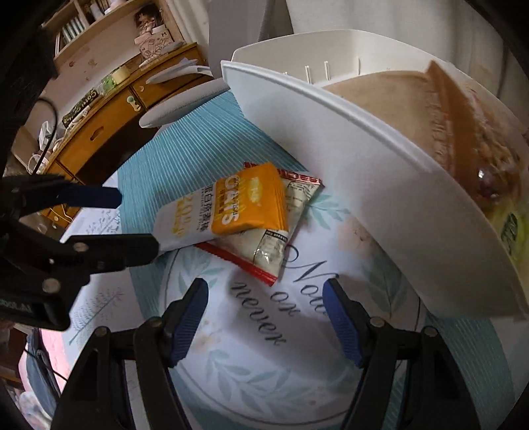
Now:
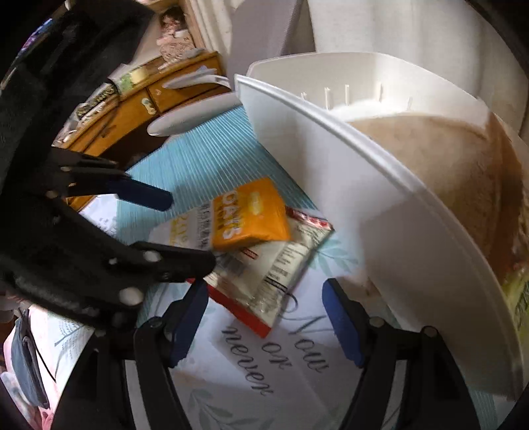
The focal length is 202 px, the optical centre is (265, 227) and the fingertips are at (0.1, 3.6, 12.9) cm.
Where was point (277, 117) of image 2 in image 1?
[266, 96]
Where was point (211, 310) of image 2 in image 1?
[221, 270]
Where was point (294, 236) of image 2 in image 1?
[288, 193]
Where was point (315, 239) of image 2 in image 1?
[307, 193]
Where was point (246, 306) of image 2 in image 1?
[252, 260]
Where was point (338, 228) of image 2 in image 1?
[327, 182]
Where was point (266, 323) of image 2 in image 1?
[272, 273]
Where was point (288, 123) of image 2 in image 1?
[277, 100]
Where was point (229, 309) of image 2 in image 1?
[237, 264]
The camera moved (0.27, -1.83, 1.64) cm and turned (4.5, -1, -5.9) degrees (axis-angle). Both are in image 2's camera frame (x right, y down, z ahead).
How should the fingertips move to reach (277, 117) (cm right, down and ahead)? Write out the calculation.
In image 1: (266, 96)
Lens distortion: too large to triangulate
Depth ≈ 12.1 cm
Right of the camera ≈ 0.8 cm
Down from the camera ≈ -7.4 cm
Offset = (right, down, depth) - fingertips = (0.8, -7.4, 12.1) - (0.1, 3.6, 12.9) = (0.7, -11.0, -0.8) cm
Between the fingers? no
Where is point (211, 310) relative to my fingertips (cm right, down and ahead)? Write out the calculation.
In image 1: (221, 270)
Lens distortion: too large to triangulate
Depth ≈ 13.4 cm
Right of the camera ≈ -3.9 cm
Down from the camera ≈ 6.0 cm
Offset = (right, down, depth) - fingertips = (-3.9, 6.0, 13.4) - (0.1, 3.6, 12.9) = (-4.0, 2.4, 0.5) cm
Between the fingers? no
